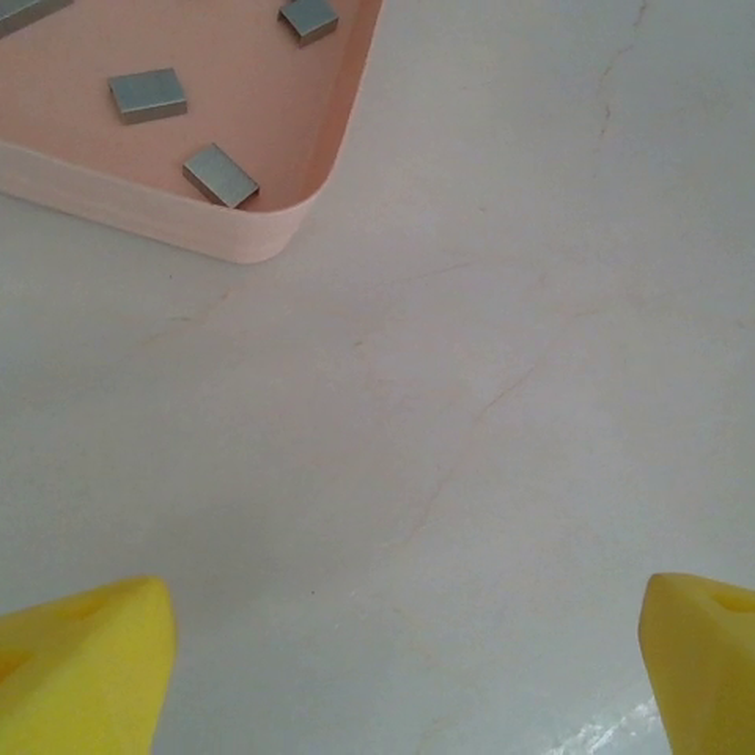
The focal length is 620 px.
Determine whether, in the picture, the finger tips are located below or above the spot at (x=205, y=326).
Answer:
below
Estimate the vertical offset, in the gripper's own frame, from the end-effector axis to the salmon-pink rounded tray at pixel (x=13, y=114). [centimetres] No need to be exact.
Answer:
6 up
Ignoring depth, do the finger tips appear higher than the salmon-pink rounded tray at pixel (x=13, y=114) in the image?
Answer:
no
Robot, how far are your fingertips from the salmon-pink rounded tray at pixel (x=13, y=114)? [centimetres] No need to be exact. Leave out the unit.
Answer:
18
